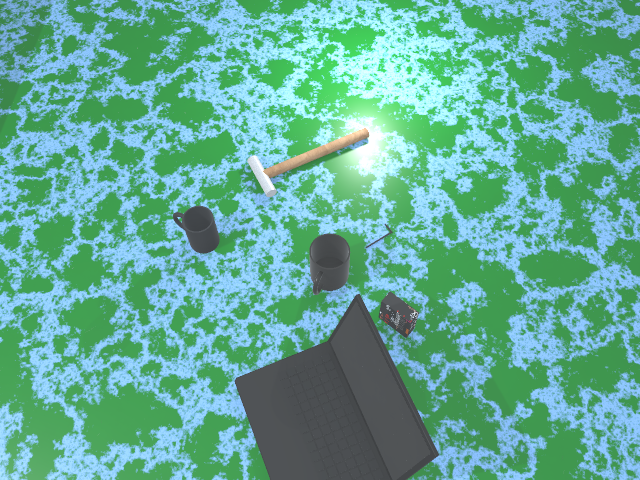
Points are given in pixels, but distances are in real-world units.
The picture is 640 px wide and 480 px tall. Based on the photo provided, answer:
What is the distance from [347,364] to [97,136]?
86.0cm

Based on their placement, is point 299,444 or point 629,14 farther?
point 629,14

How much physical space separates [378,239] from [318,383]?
36.0cm

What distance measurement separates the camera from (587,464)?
1.230m

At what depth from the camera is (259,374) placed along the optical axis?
51.50 inches

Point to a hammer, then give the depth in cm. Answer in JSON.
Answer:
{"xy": [300, 160], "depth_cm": 155.1}

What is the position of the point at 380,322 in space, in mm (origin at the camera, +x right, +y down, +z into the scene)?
(128, 174, 1373)

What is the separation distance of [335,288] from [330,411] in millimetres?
266

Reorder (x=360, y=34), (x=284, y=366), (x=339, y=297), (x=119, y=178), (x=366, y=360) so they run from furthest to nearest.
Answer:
(x=360, y=34), (x=119, y=178), (x=339, y=297), (x=284, y=366), (x=366, y=360)

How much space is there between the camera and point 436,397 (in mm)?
1295

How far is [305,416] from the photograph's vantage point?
4.152ft

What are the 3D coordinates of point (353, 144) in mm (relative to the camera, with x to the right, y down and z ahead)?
(83, -235, 1601)

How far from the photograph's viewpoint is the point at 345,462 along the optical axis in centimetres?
122.4

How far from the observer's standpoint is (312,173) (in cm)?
156.0

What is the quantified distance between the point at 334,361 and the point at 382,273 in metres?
0.231

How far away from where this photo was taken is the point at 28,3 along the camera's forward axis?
1854 mm

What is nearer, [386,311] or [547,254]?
[386,311]

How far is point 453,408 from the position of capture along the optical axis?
128.4cm
